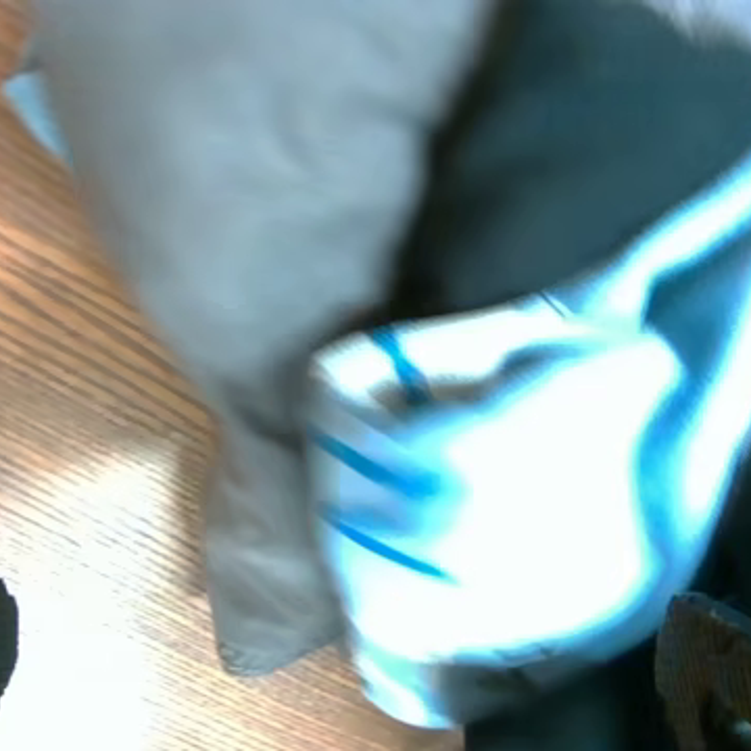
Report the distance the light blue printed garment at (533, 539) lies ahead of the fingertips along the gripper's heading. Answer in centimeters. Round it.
Roughly 6 centimetres.
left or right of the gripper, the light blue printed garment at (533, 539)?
Right.
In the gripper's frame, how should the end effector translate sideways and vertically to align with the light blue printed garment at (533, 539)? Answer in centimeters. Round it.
5 centimetres right / 4 centimetres down.
